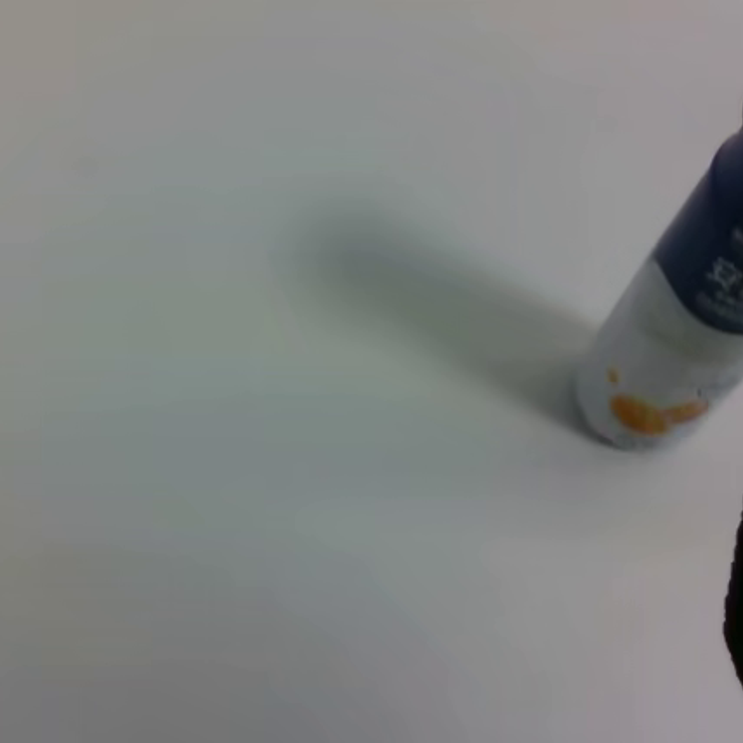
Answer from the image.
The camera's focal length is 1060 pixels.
Q: Give the along-axis distance from the fingertip plane to the bottle at (728, 275).
A: 187 mm or so.
Q: left or right to line up w/ the bottle at (728, 275)?
A: Looks like right.
